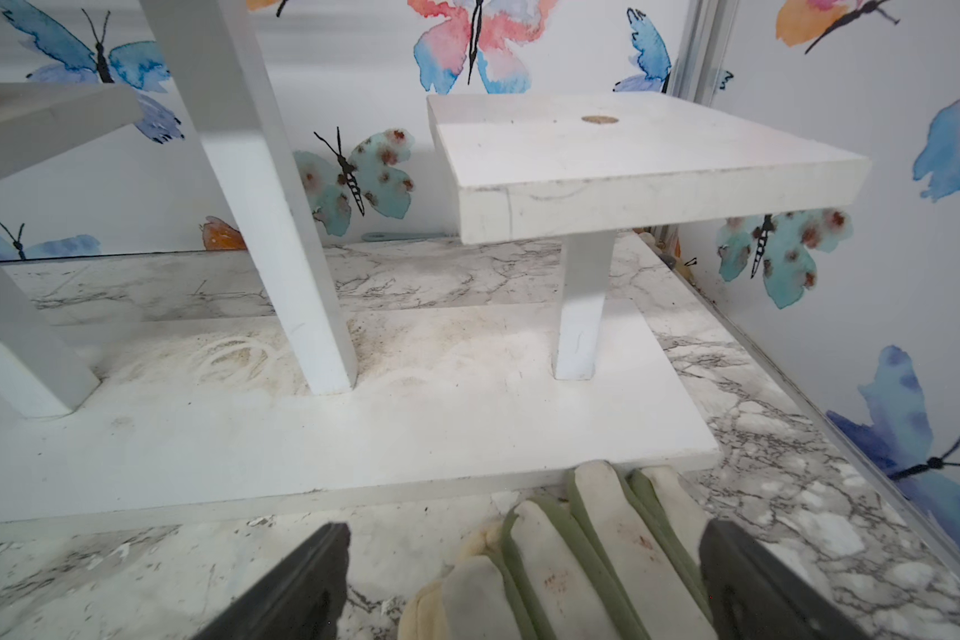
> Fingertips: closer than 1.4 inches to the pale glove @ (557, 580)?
No.
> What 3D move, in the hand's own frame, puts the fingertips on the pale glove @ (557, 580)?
Right by 0.7 inches, down by 2.8 inches, forward by 1.5 inches.
